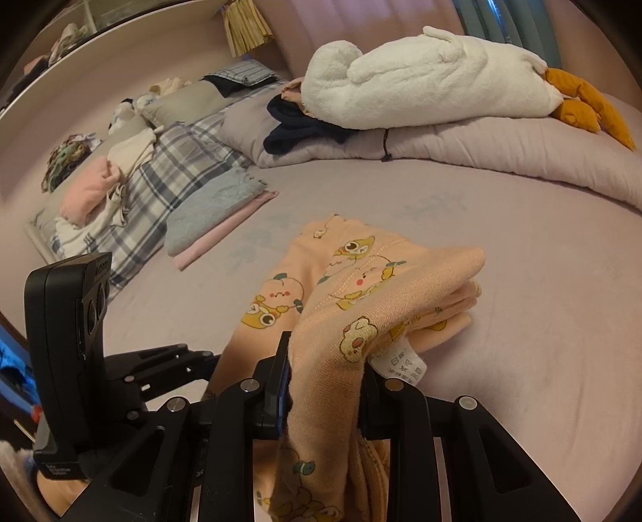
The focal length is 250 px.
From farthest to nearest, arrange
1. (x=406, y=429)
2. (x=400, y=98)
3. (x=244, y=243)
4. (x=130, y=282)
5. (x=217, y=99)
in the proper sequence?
(x=217, y=99) > (x=130, y=282) > (x=244, y=243) > (x=400, y=98) > (x=406, y=429)

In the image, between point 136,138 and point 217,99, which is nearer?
point 136,138

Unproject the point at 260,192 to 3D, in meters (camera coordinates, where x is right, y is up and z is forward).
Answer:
(-0.125, 0.170, 0.472)

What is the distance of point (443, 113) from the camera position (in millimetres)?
304

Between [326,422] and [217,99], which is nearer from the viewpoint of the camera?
[326,422]

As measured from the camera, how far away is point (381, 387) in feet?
0.25

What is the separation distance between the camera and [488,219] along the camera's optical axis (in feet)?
0.80

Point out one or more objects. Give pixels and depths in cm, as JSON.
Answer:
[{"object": "white care label", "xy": [401, 362], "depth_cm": 10.7}]

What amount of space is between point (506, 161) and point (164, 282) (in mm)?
663

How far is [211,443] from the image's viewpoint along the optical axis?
0.165 ft

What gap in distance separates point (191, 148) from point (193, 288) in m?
0.54

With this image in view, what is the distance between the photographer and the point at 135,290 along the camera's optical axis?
492 millimetres

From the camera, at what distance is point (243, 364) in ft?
0.48

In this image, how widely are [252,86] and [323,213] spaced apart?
997 mm

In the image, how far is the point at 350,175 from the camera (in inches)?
17.50

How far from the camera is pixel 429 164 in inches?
14.76

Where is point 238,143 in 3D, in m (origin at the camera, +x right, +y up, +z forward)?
(-0.264, 0.423, 0.676)

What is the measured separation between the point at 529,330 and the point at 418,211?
207 millimetres
